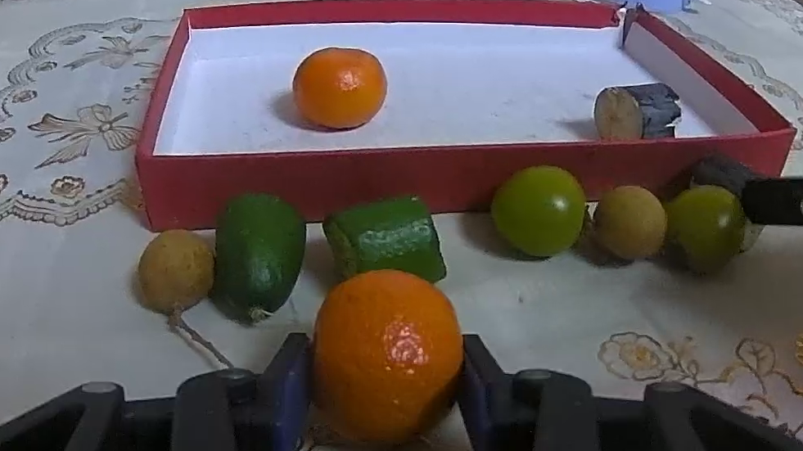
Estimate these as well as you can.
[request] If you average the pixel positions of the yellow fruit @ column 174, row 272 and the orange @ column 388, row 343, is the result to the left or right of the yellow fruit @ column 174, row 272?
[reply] Right
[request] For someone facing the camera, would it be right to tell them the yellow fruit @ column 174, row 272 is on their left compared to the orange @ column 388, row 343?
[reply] No
